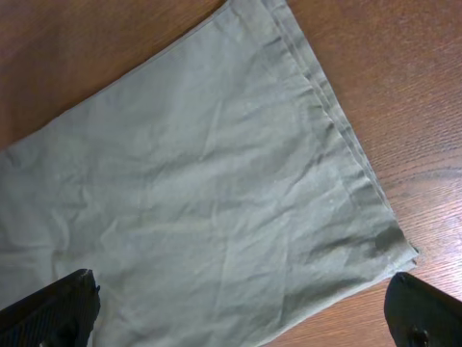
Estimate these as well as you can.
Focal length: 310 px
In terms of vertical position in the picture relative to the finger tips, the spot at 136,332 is further down.
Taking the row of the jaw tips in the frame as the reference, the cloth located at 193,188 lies above it.
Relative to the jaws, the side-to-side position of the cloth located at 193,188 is 4.6 centimeters to the left.
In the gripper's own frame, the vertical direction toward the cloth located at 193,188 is down.
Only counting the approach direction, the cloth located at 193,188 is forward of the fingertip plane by 19.1 centimeters.
